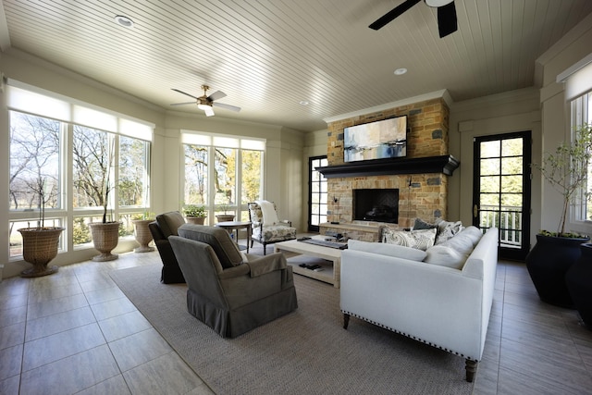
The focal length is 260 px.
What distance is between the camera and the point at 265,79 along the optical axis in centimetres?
415

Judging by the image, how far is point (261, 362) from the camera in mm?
1801

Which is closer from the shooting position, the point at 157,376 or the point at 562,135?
the point at 157,376

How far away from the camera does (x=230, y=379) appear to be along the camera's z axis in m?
1.63

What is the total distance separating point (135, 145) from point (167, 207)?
145cm

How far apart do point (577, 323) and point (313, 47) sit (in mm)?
3984

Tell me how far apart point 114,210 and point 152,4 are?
151 inches

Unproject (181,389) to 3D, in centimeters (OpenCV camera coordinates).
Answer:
(-69, 116, 154)

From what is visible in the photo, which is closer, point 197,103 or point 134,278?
point 134,278

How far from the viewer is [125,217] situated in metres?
5.16

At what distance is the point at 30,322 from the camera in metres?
2.31

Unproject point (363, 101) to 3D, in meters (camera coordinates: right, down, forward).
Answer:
(1.34, -1.90, 5.05)

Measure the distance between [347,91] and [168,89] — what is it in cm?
321

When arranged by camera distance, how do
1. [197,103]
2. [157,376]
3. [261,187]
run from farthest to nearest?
1. [261,187]
2. [197,103]
3. [157,376]

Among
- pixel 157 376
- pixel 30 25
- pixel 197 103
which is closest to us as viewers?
pixel 157 376

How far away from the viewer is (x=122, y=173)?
506cm

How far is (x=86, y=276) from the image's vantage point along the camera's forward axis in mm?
3592

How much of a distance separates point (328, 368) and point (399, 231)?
1.27 metres

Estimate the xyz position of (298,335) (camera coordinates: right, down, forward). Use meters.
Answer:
(0.02, 1.15, 2.14)

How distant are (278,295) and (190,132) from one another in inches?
194

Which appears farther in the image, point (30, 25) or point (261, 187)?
point (261, 187)

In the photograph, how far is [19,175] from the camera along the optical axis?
3.70 metres

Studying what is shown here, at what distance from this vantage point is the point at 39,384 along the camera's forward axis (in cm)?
157
